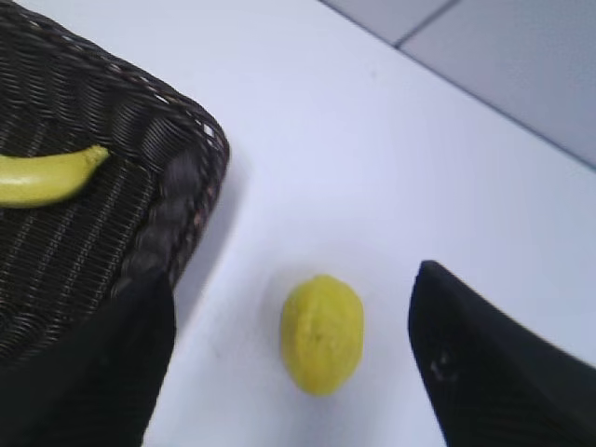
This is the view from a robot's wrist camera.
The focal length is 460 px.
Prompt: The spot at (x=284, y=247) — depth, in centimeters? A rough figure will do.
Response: That's 35 cm.

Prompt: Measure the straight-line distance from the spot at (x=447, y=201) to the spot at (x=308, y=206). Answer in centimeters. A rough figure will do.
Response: roughly 11 cm

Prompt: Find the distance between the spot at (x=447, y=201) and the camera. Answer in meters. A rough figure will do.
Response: 0.37 m from the camera.

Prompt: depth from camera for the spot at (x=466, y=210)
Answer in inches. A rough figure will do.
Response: 15 in.

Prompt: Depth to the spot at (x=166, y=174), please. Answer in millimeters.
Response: The depth is 338 mm.

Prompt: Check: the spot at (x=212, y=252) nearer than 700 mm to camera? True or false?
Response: true

